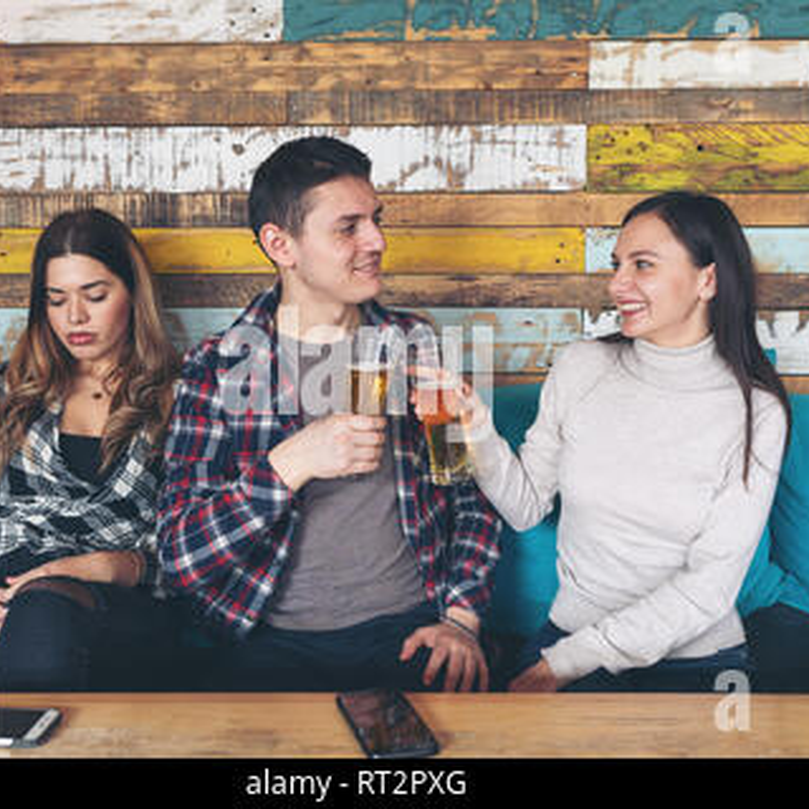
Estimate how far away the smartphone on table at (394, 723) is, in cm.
108.4
